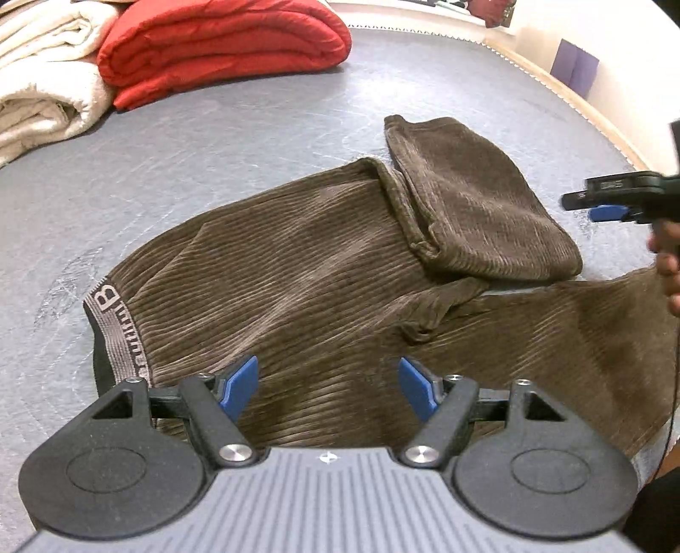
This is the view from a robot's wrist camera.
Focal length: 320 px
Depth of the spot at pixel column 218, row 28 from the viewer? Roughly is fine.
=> 452 mm
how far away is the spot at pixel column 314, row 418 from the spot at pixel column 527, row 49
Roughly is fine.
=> 1802 mm
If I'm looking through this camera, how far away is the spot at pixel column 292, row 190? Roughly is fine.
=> 357 mm
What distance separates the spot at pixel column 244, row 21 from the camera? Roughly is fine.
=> 452 mm
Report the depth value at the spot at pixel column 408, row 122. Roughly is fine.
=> 465 mm
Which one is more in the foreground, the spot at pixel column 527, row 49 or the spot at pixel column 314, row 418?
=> The spot at pixel column 314, row 418
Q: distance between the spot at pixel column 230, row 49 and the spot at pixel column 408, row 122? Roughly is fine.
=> 417 mm
